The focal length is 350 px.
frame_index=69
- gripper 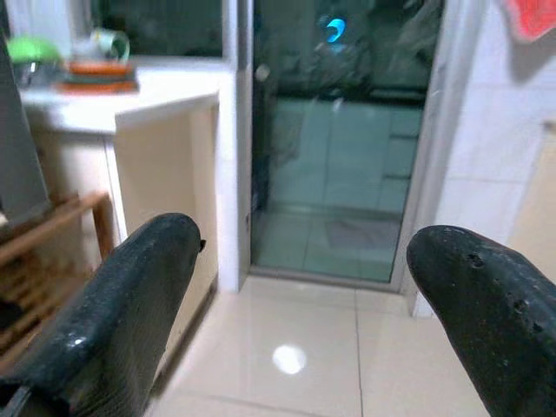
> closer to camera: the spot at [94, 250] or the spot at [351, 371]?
the spot at [94, 250]
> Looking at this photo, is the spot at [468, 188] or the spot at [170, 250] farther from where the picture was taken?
the spot at [468, 188]
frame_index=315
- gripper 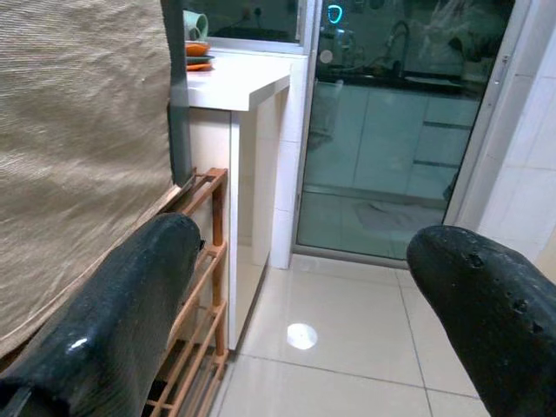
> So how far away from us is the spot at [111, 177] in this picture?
36.7 centimetres
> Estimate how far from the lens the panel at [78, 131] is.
31.1 centimetres
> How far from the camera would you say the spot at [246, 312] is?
101.8 centimetres
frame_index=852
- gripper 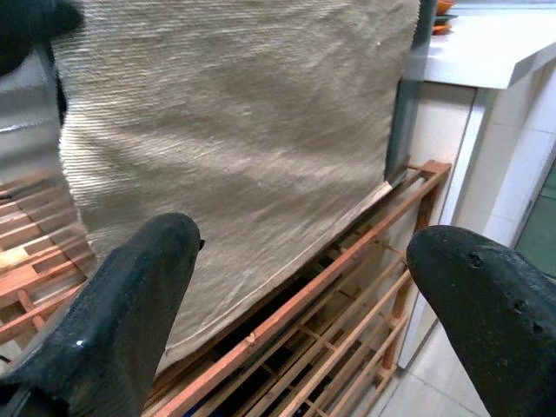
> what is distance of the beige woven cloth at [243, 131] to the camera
21.8 centimetres
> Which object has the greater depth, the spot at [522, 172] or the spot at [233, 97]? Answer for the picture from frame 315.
the spot at [522, 172]
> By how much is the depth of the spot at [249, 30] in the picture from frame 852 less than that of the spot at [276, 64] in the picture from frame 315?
85.6 centimetres
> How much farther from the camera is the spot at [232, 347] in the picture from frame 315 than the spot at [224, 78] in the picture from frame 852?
74.1 centimetres
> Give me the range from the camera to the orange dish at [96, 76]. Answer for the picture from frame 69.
84.2 centimetres
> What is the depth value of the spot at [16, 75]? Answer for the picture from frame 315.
24.8 centimetres
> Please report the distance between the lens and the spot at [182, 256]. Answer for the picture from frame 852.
8.9 centimetres
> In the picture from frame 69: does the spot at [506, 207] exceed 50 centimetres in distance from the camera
yes
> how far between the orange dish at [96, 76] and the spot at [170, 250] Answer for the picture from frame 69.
91.9 centimetres
